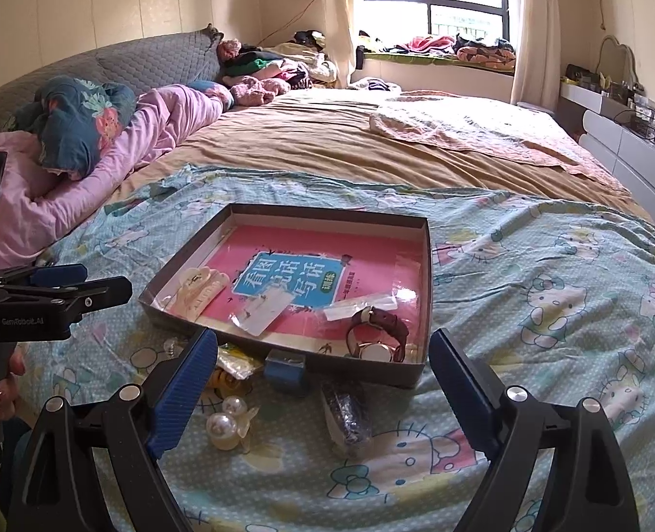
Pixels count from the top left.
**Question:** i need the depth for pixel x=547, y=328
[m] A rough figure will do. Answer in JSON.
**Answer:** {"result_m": 0.26}

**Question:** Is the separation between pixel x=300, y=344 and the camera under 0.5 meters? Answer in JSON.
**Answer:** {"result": true}

